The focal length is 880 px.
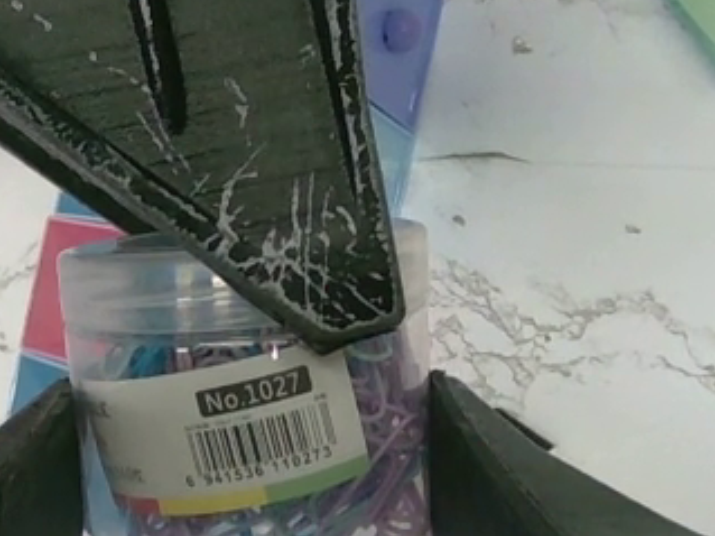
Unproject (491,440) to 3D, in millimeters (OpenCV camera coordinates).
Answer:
(17, 22, 112)

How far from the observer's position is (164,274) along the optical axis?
0.382ft

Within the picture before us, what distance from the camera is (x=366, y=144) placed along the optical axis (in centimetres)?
10.8

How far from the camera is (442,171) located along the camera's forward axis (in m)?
0.427

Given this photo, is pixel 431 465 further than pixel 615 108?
No

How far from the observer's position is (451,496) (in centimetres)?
12.3

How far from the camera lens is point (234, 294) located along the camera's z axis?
0.115 metres

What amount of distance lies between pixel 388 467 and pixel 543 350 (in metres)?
0.271

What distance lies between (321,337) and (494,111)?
0.326 metres

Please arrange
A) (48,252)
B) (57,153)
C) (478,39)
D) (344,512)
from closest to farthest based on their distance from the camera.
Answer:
1. (57,153)
2. (344,512)
3. (478,39)
4. (48,252)

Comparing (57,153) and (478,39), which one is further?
(478,39)

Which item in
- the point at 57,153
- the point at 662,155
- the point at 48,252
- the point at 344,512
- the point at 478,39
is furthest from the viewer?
the point at 48,252

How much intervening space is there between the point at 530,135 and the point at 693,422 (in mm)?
142

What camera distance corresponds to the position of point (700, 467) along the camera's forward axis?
0.346 metres

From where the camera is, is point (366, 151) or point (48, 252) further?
point (48, 252)

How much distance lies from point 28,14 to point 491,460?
74 millimetres

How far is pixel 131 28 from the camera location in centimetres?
9.9

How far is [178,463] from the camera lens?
0.117 m

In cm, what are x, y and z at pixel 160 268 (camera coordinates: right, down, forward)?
(-2.7, 0.0, 11.7)

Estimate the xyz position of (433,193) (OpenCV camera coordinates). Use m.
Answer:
(0.035, -0.035, 0.427)

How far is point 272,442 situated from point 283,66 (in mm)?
49

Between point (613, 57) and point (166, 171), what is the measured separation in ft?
1.086

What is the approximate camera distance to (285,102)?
0.344 feet
